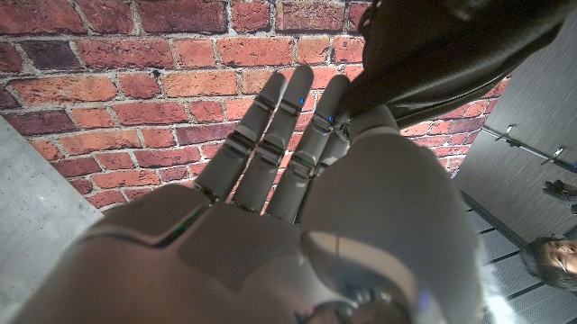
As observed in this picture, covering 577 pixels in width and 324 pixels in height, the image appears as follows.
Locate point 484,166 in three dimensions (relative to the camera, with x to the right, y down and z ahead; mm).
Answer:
(1687, -17, 1758)

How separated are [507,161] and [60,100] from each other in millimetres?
2526

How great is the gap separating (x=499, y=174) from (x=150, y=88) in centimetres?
238.3

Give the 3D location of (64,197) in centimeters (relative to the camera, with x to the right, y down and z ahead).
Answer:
(-83.3, 9.6, 73.3)

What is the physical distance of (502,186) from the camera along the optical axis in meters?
1.65

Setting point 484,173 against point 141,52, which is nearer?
point 141,52

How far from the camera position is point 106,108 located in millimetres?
526

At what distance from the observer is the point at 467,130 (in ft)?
2.83

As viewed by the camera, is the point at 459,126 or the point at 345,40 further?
the point at 459,126

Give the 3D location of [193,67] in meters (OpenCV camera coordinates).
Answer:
(-0.251, -0.240, 0.509)

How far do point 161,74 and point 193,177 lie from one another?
32.3 cm

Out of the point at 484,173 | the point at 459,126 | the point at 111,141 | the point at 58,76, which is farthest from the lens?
the point at 484,173

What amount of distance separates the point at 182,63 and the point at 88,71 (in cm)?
21.0

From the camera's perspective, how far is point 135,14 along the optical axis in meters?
0.43

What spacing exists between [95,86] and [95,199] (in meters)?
0.38

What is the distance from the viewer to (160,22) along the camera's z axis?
0.45 meters

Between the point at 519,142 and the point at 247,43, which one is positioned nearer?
the point at 247,43

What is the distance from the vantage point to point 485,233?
172.1cm

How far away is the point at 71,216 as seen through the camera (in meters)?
0.75

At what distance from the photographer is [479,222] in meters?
1.80

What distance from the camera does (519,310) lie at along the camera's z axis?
1.35 m

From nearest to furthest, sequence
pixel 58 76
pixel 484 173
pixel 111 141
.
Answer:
pixel 58 76, pixel 111 141, pixel 484 173

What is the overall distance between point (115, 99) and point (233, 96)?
296 millimetres
